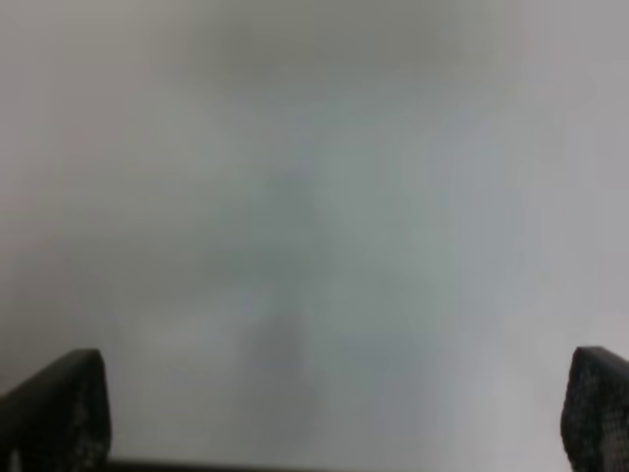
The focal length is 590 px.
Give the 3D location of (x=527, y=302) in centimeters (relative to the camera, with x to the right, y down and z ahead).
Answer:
(11.2, 3.3, 31.1)

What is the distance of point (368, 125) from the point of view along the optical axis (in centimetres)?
32.9

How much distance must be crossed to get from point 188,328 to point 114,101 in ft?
0.440

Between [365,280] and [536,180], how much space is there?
10.7 cm

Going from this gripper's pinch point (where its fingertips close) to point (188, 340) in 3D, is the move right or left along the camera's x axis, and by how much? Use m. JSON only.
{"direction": "left", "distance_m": 0.070}

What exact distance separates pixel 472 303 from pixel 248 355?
0.121 m

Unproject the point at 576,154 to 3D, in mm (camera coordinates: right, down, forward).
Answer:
(143, -46, 323)

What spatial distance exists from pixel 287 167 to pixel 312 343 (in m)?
0.097

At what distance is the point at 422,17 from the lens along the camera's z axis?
0.337 meters

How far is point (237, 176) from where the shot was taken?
0.326 meters

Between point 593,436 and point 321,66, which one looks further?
point 321,66

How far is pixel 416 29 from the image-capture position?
1.103ft

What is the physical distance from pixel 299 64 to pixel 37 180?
158mm

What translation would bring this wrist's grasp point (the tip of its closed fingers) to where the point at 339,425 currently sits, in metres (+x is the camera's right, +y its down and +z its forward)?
(0.009, 0.064, 0.183)

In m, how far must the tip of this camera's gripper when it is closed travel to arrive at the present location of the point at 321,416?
0.194

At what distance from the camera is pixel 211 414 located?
1.002 ft

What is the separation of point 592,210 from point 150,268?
238 millimetres

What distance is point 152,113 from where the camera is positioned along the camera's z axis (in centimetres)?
33.3

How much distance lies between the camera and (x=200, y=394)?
0.307m

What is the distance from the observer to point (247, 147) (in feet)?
1.079

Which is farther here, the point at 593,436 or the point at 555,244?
the point at 555,244

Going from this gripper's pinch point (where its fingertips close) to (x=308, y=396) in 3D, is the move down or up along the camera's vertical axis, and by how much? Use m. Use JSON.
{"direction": "down", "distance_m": 0.050}

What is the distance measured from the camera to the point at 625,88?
32.7cm

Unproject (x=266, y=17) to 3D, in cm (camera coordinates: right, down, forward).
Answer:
(-2.6, -12.7, 34.0)

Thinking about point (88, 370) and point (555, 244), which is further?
point (555, 244)
